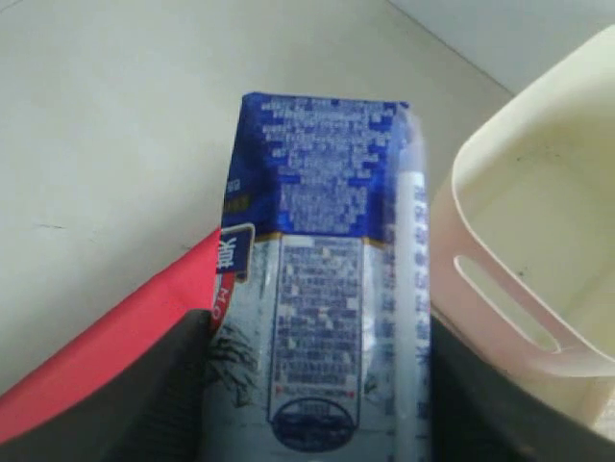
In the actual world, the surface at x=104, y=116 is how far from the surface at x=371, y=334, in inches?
17.2 inches

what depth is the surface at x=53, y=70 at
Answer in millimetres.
476 millimetres

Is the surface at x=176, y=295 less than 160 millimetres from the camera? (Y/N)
N

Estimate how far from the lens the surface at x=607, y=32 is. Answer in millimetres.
346 millimetres

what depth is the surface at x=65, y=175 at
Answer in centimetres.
43.2 centimetres

